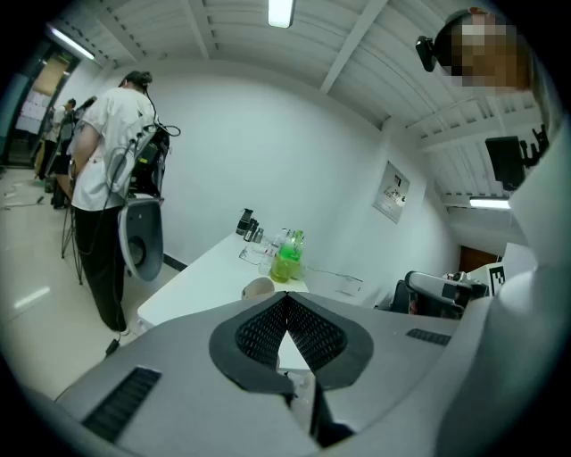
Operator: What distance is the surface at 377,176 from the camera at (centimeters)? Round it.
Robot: 126 centimeters
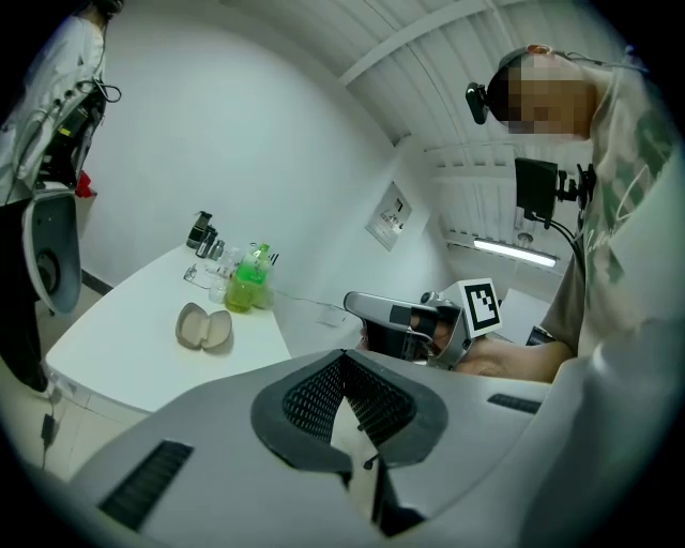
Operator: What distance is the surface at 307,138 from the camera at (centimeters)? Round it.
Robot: 109 centimeters
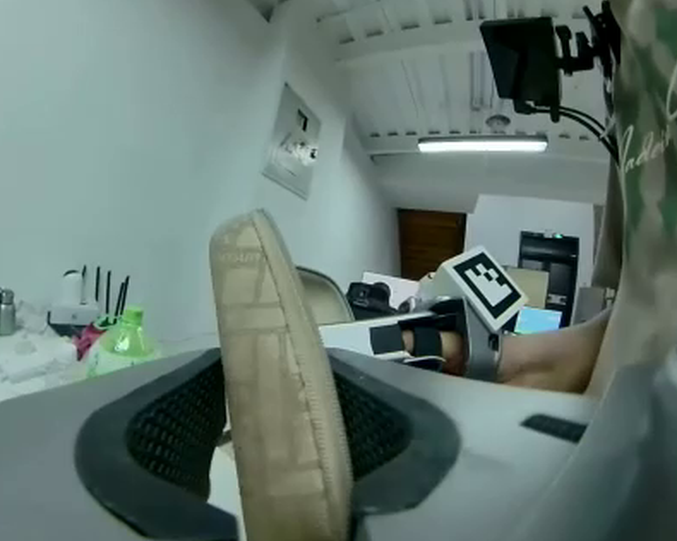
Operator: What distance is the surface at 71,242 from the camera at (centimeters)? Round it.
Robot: 59 centimeters
